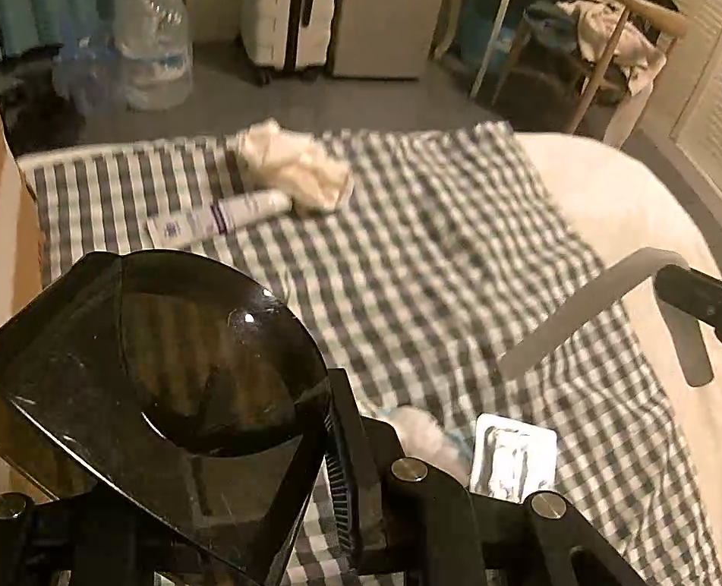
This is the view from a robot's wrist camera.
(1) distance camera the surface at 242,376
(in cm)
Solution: It's 10.5 cm away.
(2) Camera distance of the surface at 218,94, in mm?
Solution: Maybe 1376 mm.
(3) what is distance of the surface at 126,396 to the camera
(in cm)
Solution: Roughly 8.1 cm from the viewpoint.
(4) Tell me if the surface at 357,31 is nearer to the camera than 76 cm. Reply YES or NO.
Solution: NO.
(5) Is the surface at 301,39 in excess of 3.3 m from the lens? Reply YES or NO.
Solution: NO.
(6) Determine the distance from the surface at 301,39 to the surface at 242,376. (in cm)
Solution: Estimated: 149.5 cm.
